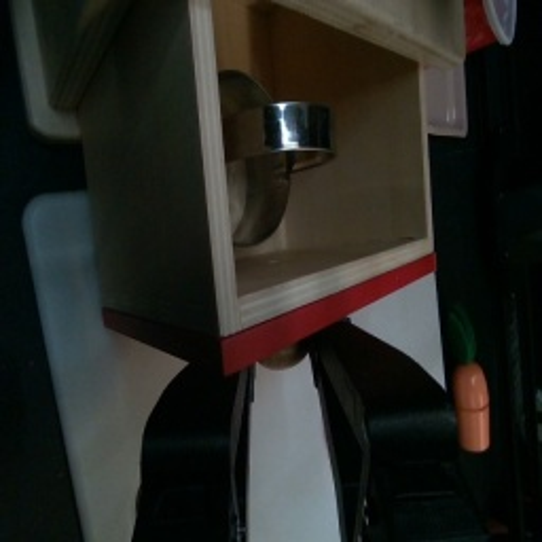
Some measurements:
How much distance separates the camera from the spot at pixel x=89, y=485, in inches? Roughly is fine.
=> 5
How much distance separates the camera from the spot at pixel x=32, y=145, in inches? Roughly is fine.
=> 5
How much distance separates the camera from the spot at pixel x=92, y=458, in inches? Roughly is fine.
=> 5
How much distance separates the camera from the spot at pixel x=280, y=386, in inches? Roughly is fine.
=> 7
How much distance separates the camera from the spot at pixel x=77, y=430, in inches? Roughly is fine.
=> 5
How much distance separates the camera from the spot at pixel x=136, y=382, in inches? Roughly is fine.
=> 5
